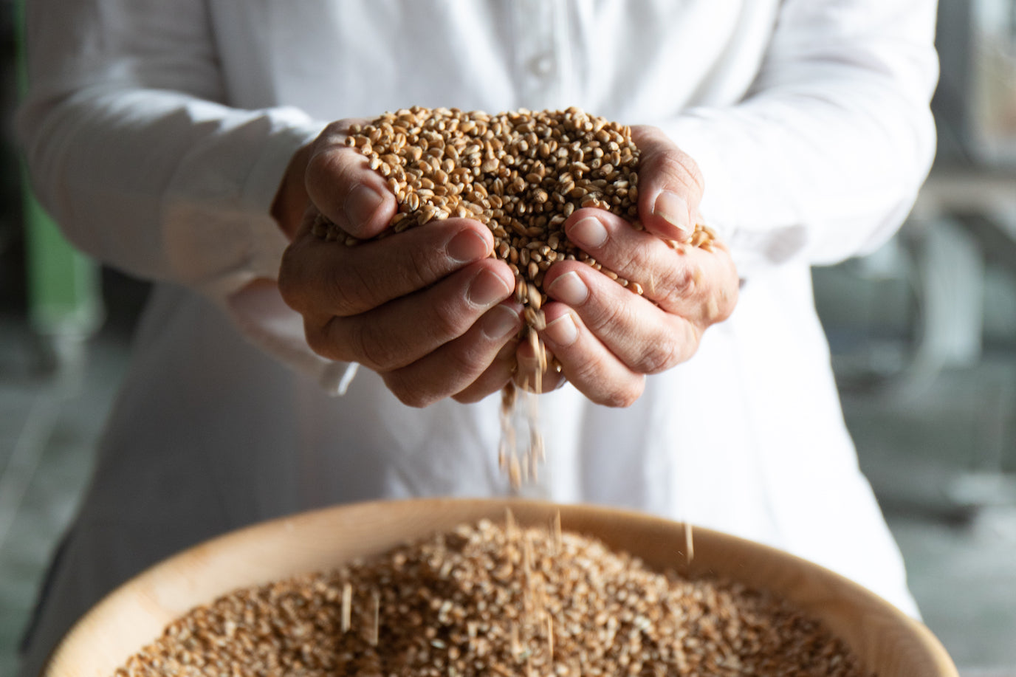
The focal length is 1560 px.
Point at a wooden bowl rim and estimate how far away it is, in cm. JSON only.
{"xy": [524, 511], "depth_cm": 61.6}
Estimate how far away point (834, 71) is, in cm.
64.4
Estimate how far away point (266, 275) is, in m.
0.609
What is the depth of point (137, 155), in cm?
60.2
